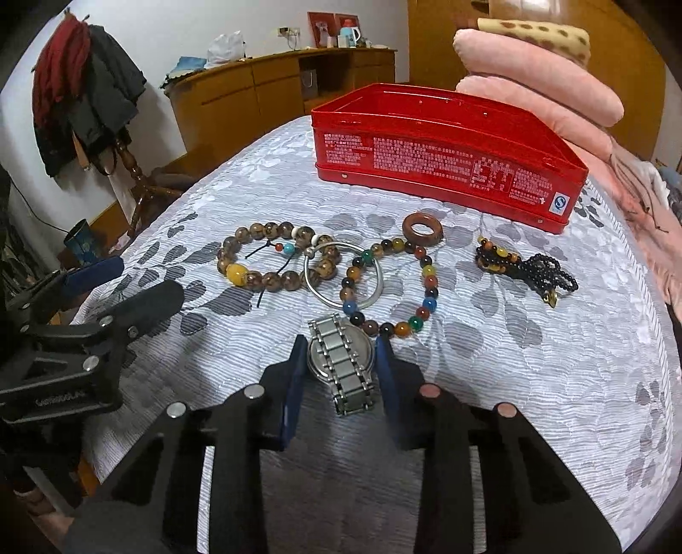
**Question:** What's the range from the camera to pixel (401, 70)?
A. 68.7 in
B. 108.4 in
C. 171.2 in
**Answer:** B

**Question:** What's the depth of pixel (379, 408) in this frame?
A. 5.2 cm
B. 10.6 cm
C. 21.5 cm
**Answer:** B

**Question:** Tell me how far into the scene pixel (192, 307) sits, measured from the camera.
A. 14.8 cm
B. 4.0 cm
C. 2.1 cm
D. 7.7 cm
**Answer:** A

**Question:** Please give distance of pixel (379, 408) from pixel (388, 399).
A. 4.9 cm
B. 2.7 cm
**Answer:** B

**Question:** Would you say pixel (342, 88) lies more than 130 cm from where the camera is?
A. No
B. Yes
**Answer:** B

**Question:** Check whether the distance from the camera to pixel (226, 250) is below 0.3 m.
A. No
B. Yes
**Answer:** B

